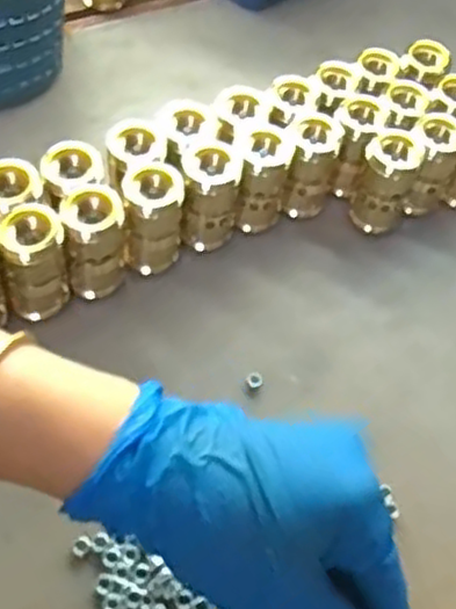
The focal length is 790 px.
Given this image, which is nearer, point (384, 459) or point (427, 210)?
point (384, 459)

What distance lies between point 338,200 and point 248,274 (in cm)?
8.0

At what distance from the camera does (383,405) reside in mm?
417

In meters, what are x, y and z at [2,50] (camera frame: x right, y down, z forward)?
(-0.136, -0.153, 0.466)

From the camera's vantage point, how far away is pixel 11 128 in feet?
1.661

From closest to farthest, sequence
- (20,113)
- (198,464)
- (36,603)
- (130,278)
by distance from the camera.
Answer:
(198,464) → (36,603) → (130,278) → (20,113)

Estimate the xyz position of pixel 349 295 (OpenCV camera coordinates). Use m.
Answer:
(0.070, -0.006, 0.453)

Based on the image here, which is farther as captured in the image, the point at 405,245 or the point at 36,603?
the point at 405,245

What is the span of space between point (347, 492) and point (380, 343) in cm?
17.0

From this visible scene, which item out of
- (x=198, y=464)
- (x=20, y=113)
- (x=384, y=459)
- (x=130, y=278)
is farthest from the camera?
(x=20, y=113)

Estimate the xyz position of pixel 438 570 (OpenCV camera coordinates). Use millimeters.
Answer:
(97, 121, 377)

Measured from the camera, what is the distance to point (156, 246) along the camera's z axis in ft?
1.406

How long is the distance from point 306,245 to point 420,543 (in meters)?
0.176

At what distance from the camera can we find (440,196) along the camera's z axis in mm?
476

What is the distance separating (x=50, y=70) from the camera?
1.640 feet

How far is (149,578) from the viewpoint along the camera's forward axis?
358 mm

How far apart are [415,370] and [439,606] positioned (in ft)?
0.383

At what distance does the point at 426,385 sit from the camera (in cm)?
42.7

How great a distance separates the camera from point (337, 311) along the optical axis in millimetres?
446

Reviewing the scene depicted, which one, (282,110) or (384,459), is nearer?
(384,459)

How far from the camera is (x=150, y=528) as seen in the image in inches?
10.76

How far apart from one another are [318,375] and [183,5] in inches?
12.44
